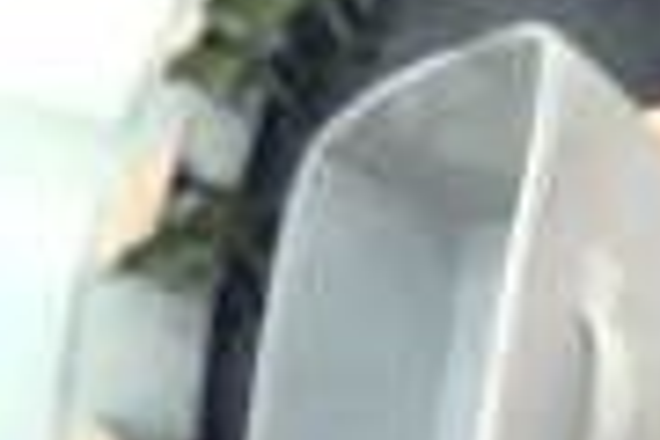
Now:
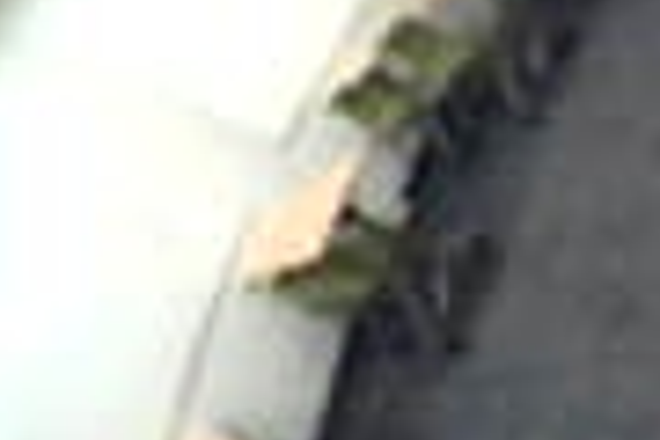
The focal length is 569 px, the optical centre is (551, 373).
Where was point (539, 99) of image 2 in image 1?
[369, 35]
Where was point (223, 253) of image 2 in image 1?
[80, 245]
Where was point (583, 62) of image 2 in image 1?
out of view
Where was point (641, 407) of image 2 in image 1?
hidden
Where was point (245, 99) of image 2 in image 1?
[82, 85]
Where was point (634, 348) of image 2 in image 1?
hidden
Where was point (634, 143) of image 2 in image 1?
hidden
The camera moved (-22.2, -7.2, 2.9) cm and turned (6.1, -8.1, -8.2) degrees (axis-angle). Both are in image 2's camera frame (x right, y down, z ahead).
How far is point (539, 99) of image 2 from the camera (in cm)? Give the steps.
In image 1: (369, 35)
Lens distortion: too large to triangulate
Depth by eye ≈ 256.5 cm
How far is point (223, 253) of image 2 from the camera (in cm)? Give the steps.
In image 1: (80, 245)
Lens distortion: too large to triangulate
Depth by eye ≈ 247.7 cm
